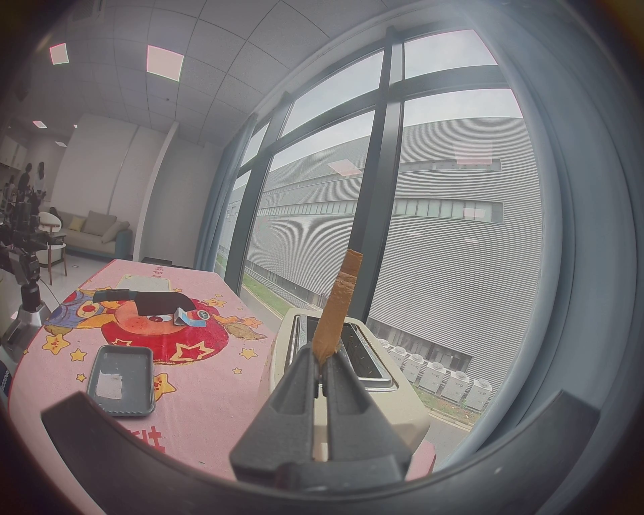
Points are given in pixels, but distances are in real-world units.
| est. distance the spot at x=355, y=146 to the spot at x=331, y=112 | 0.49 m |
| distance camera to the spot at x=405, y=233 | 0.55 m |
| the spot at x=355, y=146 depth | 0.80 m |
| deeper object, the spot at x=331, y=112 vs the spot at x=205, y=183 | The spot at x=205, y=183 |
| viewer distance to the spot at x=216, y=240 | 2.07 m |
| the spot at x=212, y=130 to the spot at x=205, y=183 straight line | 1.03 m |
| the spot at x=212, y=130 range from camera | 2.48 m |
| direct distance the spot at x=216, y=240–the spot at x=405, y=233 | 2.25 m |
